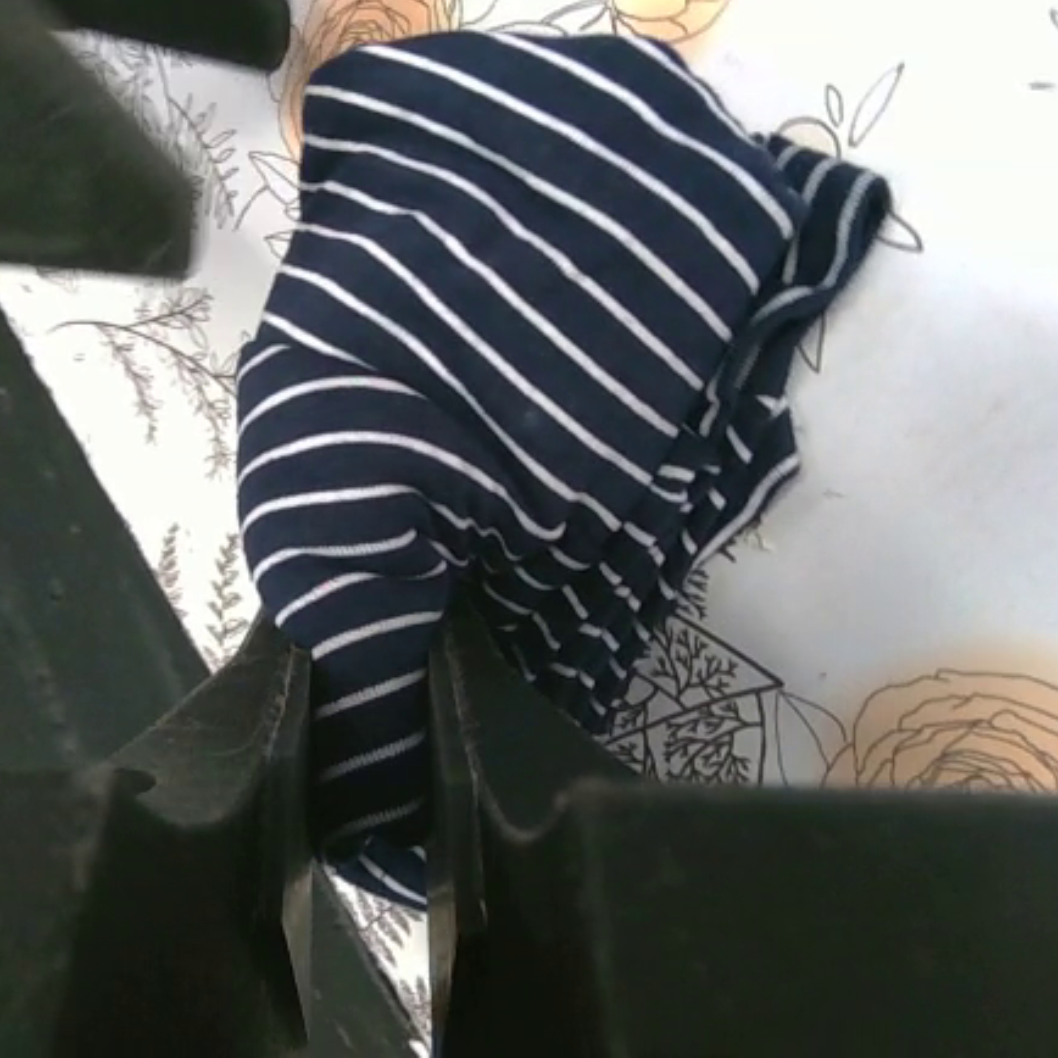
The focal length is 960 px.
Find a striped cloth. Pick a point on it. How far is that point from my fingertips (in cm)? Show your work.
Where the fingertips would meet: pixel (379, 607), depth ≈ 14.9 cm
Striped cloth: pixel (552, 284), depth ≈ 11.5 cm
Ahead = object depth - fingertip depth = 11.5 - 14.9 = -3.4 cm
Right of the fingertips ≈ 2.1 cm
Down from the fingertips ≈ -4.3 cm
Straight-line distance = sqrt(ahead^2 + right^2 + down^2) = sqrt((-3.4)^2 + 2.1^2 + (-4.3)^2) = 5.9 cm
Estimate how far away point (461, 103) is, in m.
0.116
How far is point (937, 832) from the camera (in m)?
0.033
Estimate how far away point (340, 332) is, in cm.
11.7
